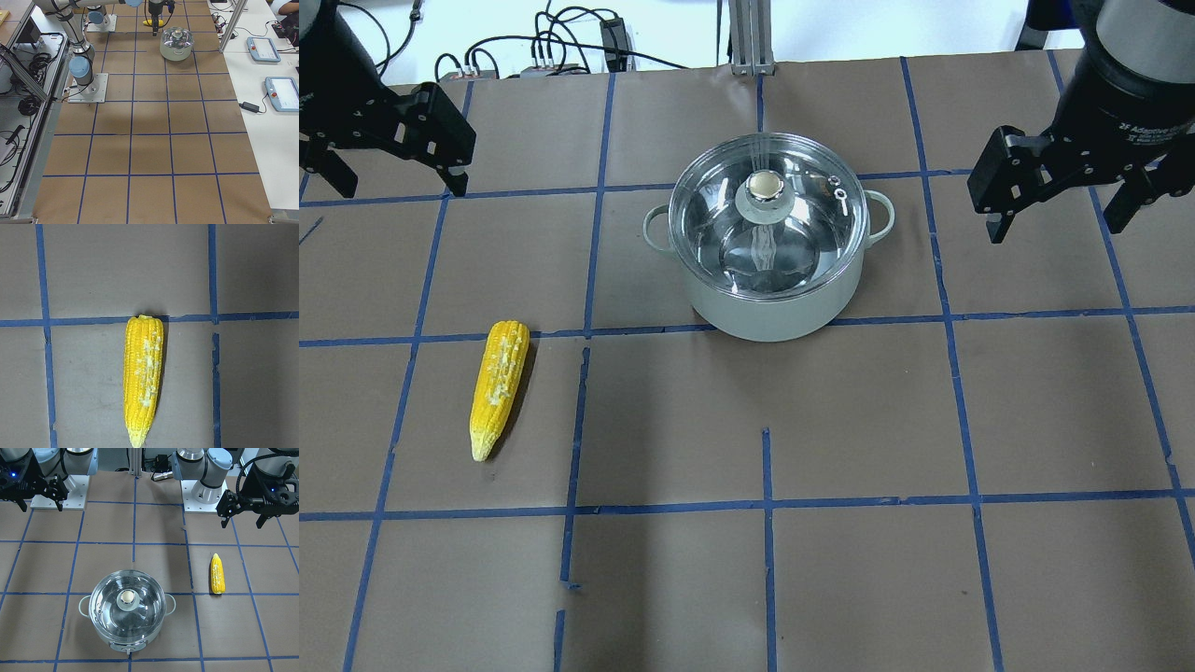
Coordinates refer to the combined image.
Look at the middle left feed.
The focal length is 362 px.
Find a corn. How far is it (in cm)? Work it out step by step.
Position in the image: (143, 379)
Opposite edges: (139, 447), (145, 315)
Size in the image = √((145 − 139)² + (447 − 315)²) = 132 px
Real size ≈ 18.0 cm
Distance from the camera = focal length × real size / size in the image = 362 × 18.0 / 132 = 49.4 cm
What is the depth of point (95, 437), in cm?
52.8
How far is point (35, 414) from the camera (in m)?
0.528
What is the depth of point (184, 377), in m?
0.515
